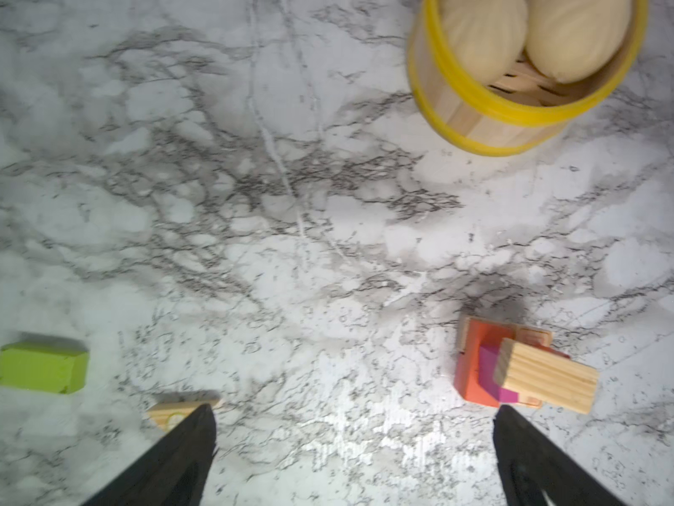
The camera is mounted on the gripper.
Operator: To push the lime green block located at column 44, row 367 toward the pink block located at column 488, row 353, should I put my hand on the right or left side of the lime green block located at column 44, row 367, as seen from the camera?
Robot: Left.
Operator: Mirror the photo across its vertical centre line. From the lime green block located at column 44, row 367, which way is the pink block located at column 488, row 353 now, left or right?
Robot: Left.
